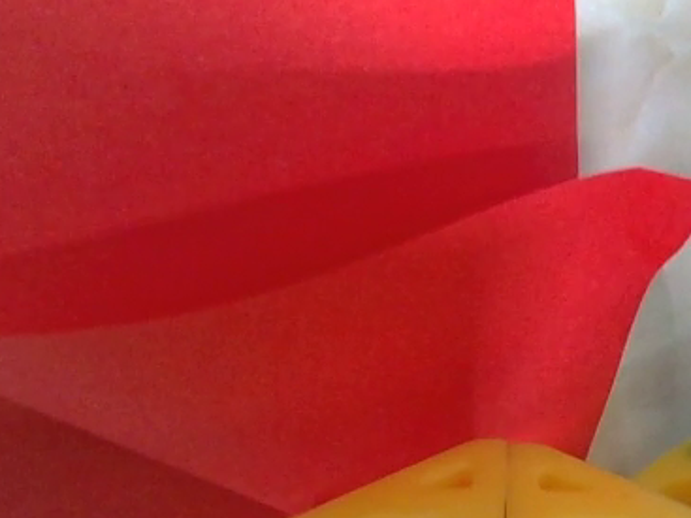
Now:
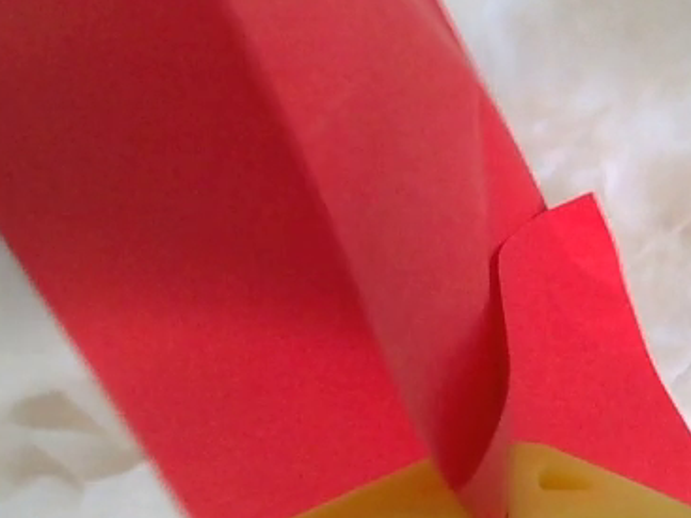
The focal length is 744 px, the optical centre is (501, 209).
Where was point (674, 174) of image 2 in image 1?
out of view
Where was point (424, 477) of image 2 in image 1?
on the gripper
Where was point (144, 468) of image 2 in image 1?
out of view
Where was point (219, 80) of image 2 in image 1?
out of view
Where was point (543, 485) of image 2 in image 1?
on the gripper
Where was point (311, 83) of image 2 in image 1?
out of view
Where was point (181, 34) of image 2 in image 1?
out of view
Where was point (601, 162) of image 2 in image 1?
out of view
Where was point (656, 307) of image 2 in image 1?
out of view
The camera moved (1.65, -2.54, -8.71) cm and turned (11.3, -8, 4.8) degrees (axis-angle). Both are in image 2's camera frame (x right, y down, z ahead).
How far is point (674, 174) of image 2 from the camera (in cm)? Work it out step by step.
Match in image 1: out of view, so can't triangulate
Depth by eye ≈ 22.1 cm
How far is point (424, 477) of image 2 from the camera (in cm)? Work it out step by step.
Match in image 1: it moves with the camera, so can't triangulate
Depth by eye ≈ 8.1 cm
